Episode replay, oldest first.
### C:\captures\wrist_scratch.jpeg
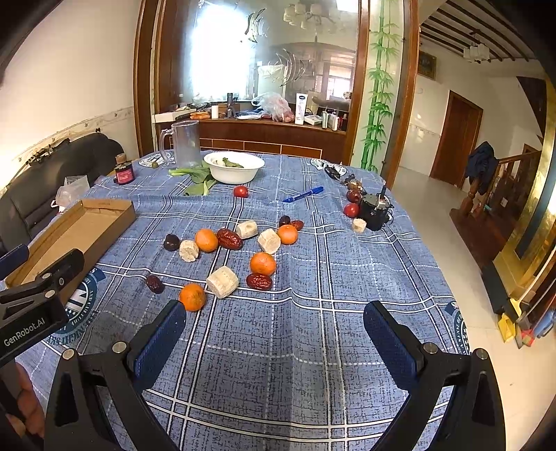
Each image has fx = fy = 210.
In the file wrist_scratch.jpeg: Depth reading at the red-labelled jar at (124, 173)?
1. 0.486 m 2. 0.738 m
1

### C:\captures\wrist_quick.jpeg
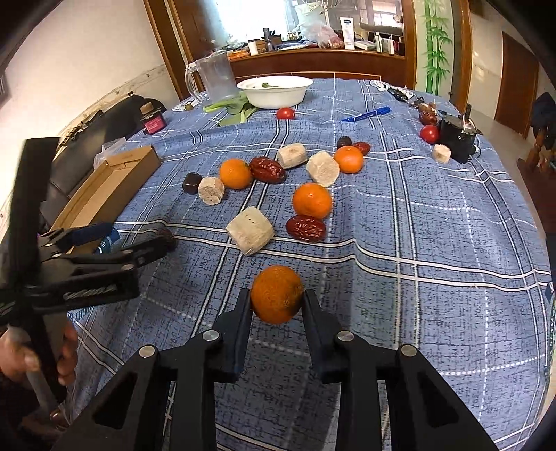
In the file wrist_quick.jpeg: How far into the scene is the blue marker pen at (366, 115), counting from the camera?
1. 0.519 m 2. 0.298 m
2

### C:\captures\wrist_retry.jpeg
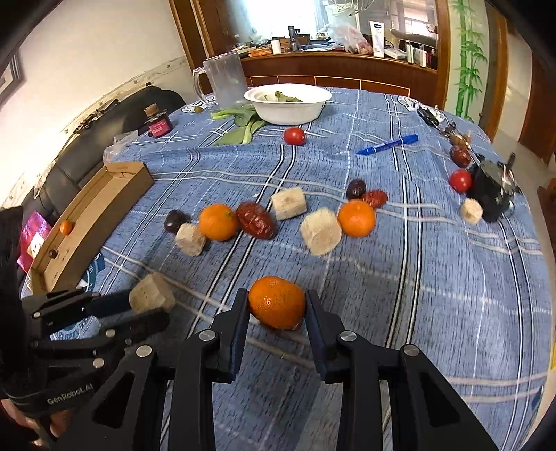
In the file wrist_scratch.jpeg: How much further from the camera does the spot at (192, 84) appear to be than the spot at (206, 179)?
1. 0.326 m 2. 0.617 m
2

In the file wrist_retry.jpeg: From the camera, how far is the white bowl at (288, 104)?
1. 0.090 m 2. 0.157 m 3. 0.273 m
3

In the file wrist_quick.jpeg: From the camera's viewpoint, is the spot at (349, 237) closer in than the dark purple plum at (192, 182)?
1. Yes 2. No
1

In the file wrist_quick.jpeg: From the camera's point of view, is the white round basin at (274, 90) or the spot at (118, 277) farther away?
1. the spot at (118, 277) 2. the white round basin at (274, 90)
2

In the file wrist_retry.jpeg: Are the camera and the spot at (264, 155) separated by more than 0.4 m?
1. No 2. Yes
1

